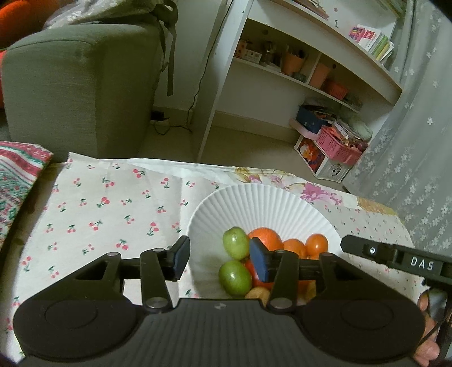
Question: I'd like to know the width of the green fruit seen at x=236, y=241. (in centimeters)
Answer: Roughly 2.7 cm.

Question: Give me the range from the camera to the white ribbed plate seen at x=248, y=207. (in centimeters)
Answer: It's roughly 26.7 cm from the lens.

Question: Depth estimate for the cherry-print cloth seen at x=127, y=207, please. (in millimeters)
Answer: Around 249 mm.

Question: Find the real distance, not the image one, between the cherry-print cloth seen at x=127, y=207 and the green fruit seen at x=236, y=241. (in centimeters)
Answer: Looks like 14.2 cm.

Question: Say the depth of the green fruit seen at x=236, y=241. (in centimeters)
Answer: Estimated at 21.1 cm.

